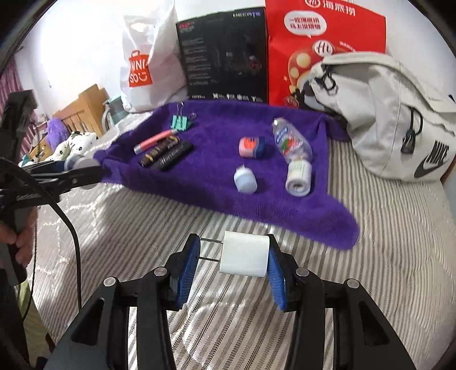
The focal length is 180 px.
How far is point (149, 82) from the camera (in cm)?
33.2
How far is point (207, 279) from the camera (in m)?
0.15
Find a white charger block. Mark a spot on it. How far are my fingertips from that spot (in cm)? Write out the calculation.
Where the fingertips would meet: at (233, 242), depth ≈ 12.9 cm
White charger block: at (244, 252), depth ≈ 9.4 cm
Forward = object depth − fingertip depth = 9.4 − 12.9 = -3.5 cm
Right of the fingertips ≈ 0.6 cm
Down from the fingertips ≈ -0.4 cm
Total distance = √(forward² + right² + down²) = √((-3.5)² + 0.6² + (-0.4)²) = 3.6 cm
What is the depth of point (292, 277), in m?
0.07
